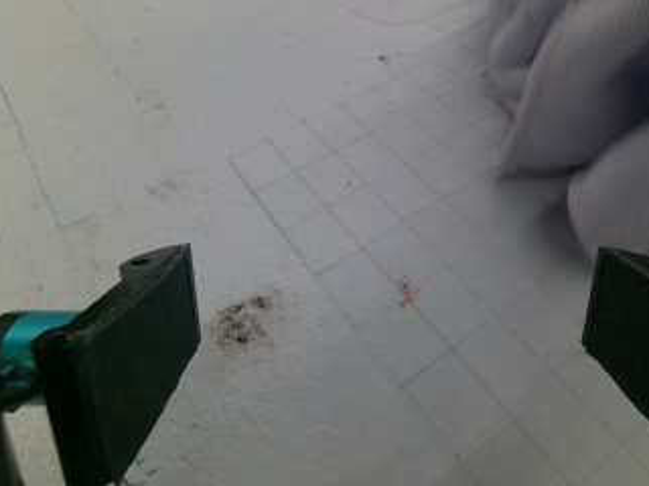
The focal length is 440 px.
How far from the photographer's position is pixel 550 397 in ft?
0.411

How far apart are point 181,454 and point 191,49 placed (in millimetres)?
207

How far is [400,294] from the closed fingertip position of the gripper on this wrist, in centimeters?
3.9

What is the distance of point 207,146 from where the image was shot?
19.8 centimetres

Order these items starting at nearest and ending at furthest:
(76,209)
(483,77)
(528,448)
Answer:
(528,448), (76,209), (483,77)

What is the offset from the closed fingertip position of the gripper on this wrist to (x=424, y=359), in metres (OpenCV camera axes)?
(0.016, 0.029, 0.022)

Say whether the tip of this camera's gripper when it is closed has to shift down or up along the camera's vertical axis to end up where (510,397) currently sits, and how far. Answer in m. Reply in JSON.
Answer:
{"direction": "down", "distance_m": 0.038}

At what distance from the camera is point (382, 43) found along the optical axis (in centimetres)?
23.4

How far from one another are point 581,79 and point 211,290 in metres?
0.141

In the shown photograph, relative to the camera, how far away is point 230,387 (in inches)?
5.33

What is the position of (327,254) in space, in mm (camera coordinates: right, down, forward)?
(1, 4, 160)

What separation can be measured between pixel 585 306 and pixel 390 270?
0.065 metres

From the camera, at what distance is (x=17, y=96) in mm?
230

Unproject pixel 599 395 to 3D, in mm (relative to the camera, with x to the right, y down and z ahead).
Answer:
(81, 45, 124)

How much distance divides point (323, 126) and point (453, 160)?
6.0cm

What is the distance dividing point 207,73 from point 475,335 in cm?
18.4

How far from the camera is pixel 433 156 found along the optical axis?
184 millimetres

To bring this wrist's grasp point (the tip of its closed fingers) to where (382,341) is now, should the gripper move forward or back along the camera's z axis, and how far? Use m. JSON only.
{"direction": "forward", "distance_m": 0.027}

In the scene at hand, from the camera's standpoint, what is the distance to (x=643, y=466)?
4.44 inches

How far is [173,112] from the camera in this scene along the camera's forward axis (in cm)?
21.4

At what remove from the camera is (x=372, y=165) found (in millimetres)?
184

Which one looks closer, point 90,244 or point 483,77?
point 90,244

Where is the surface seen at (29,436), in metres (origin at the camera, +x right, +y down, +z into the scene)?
(-0.082, 0.054, 0.126)

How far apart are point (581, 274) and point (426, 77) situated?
12.0cm

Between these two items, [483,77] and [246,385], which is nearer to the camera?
[246,385]

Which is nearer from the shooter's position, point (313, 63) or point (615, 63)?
point (615, 63)

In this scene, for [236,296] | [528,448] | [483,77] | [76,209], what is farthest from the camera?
[483,77]
